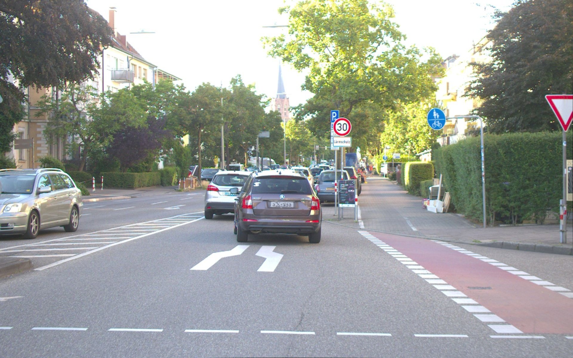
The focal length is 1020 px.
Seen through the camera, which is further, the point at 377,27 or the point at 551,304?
the point at 377,27

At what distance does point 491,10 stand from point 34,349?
32.9m

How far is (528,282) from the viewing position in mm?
14602

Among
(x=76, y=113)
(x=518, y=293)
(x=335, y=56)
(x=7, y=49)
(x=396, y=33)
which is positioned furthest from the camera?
(x=76, y=113)

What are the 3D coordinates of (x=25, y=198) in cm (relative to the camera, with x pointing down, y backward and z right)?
(49, -2150, -545)

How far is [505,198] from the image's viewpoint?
88.5 feet

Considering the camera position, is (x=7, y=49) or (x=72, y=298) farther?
(x=7, y=49)

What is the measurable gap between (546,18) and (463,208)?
792 cm

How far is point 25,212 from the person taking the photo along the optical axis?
21.0 meters

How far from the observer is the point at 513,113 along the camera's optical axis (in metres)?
38.1

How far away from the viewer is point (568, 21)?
121 ft

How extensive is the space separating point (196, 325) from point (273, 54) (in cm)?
4066

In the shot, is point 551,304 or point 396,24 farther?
point 396,24

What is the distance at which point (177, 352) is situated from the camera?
8589mm

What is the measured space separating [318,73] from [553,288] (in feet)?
119

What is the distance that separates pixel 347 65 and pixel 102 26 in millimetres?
11481

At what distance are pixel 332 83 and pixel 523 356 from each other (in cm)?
4073

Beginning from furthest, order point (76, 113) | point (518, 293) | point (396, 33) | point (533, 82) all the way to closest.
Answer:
point (76, 113), point (396, 33), point (533, 82), point (518, 293)

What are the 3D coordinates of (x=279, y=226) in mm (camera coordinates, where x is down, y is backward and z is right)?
(995, -19860, -95)

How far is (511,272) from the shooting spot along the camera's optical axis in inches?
632

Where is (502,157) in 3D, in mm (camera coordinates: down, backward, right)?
(-458, -26778, 5713)

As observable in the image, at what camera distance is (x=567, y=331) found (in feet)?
33.4

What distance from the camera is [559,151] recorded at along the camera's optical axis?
26.5 meters
